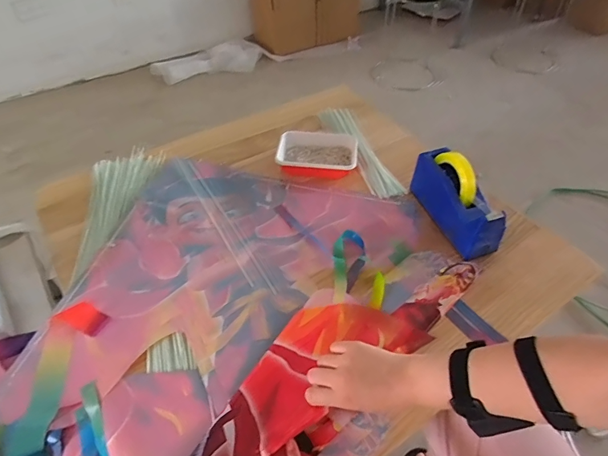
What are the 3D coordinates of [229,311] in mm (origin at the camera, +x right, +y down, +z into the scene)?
(-112, 128, 623)

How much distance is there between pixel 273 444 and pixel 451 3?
248.5 cm

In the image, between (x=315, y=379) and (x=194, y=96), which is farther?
(x=194, y=96)

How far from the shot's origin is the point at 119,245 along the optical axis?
0.709 metres

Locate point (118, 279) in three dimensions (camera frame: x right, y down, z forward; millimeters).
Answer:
(-298, 83, 666)

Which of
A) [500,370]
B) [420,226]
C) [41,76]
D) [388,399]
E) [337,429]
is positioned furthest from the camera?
[41,76]

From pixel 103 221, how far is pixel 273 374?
1.435ft

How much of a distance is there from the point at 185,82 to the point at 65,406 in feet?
6.147

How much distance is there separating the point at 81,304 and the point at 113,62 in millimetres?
2177

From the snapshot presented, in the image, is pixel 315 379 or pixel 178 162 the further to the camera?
pixel 178 162

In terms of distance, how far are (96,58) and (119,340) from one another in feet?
7.515

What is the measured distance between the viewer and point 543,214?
138.6 cm

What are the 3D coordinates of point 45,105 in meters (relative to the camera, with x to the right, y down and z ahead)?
(-1.259, -0.600, 2.033)

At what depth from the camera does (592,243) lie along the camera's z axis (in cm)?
130.9

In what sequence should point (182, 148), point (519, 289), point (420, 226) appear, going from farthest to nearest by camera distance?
point (182, 148), point (420, 226), point (519, 289)

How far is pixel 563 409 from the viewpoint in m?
0.344

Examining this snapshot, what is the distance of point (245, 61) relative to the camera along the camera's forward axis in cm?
225.4

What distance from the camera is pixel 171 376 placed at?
0.566 m

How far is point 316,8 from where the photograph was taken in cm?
228.4

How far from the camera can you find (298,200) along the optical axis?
80.4 cm

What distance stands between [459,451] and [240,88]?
216.5 cm

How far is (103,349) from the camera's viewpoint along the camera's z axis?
23.36 inches
